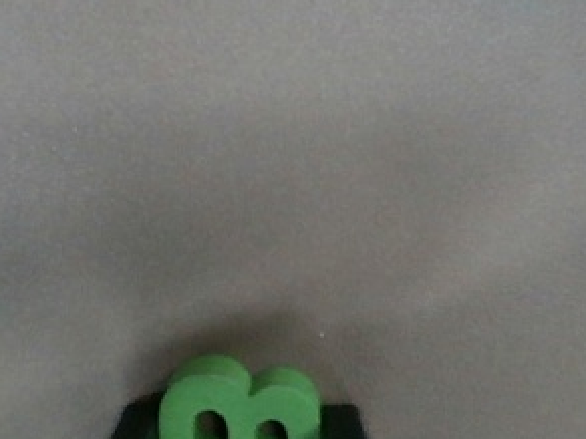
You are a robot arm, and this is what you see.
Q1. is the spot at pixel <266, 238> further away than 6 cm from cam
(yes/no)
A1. Yes

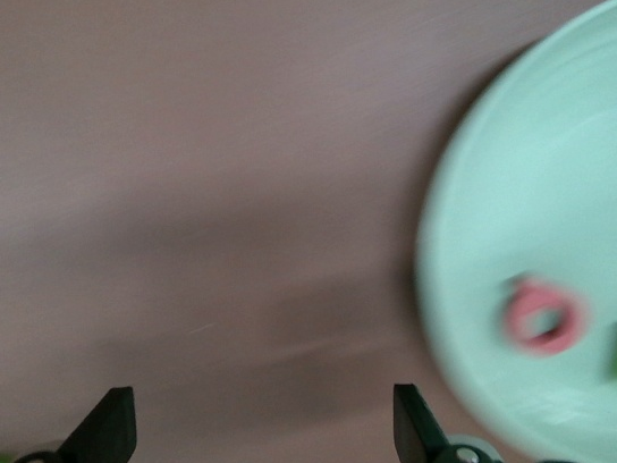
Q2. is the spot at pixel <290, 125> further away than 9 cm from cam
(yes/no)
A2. Yes

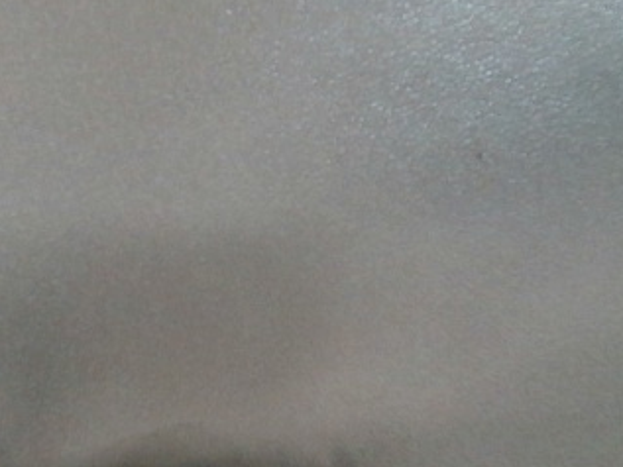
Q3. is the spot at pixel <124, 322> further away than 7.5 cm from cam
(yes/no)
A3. Yes

